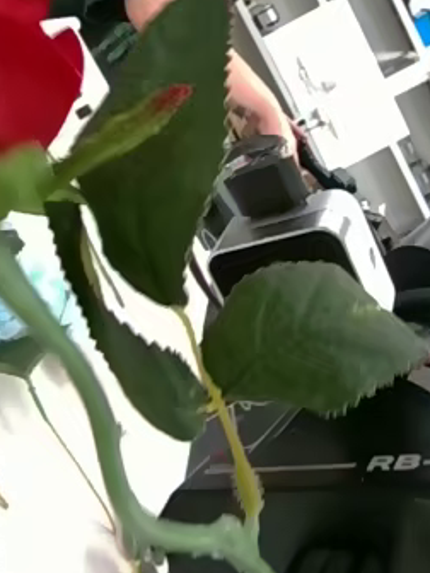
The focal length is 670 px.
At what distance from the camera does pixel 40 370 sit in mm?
636

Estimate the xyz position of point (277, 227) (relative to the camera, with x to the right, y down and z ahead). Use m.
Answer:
(0.017, -0.016, 0.182)

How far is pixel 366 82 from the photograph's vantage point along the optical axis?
289.4 centimetres

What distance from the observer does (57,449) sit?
61.5cm

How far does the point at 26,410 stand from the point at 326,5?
8.858ft

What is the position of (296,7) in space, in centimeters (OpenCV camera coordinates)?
(65.0, -222.3, 510.5)

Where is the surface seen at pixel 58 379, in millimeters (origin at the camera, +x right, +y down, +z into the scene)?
(-151, 88, 662)

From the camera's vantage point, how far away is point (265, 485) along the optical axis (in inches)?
7.23

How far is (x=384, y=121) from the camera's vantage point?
9.643ft

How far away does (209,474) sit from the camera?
19.0 centimetres

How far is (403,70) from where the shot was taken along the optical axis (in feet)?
17.15

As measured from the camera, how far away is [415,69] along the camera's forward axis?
5.20 meters

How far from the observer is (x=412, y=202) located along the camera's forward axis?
5522 millimetres
